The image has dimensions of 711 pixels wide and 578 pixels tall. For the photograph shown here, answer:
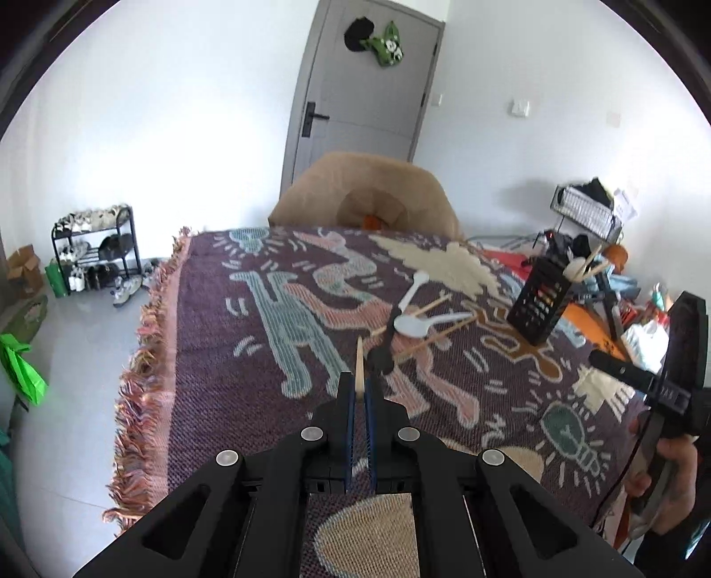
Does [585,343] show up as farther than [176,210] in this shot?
No

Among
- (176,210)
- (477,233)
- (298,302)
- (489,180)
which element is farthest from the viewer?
(176,210)

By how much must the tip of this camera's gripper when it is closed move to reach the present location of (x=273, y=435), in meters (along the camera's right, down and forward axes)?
(-0.066, 0.065, 0.062)

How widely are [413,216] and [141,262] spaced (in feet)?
5.736

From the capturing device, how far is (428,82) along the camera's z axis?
1.345 m

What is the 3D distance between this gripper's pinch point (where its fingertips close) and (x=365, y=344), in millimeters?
169

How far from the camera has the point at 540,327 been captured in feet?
1.152

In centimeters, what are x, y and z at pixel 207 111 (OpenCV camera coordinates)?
(-85.2, -111.8, 107.0)

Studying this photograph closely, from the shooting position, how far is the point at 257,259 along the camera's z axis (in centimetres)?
40.5

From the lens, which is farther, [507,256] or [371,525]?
[507,256]

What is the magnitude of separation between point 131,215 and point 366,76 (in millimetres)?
1698

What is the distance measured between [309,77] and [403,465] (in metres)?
1.785

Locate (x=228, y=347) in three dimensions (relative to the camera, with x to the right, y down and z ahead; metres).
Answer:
(-0.131, 0.038, 0.253)

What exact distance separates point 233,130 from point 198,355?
1.558 meters

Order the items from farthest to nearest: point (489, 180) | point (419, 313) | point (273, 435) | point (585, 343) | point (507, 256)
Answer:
point (489, 180) > point (507, 256) > point (585, 343) > point (419, 313) > point (273, 435)

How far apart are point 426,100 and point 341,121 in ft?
2.085

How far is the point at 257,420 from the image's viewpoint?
0.655ft

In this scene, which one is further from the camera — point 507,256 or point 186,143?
point 186,143

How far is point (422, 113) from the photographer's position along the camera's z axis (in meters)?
1.491

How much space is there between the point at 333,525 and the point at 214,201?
176.2 centimetres

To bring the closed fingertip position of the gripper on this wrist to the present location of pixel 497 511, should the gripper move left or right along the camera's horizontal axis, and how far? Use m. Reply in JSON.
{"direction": "right", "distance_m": 0.030}

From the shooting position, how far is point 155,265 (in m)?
1.408

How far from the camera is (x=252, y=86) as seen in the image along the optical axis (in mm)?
1076

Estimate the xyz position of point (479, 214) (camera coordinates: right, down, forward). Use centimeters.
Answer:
(61.8, -47.9, 123.5)

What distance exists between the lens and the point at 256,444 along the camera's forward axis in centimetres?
18.2

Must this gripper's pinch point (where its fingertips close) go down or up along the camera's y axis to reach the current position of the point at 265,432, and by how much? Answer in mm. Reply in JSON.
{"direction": "down", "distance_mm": 63}

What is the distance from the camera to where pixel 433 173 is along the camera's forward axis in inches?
59.91
